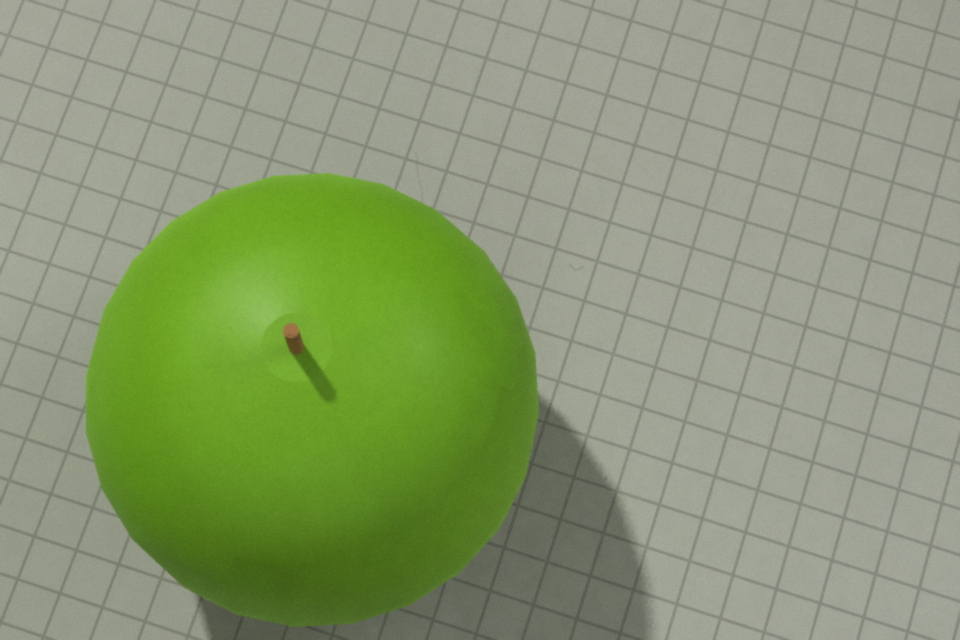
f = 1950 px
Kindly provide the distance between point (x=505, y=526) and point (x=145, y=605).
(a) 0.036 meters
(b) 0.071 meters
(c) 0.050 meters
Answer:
(b)
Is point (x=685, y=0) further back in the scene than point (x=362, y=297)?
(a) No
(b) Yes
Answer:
(b)
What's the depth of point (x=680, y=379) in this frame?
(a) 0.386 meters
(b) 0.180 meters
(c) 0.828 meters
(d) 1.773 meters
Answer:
(a)
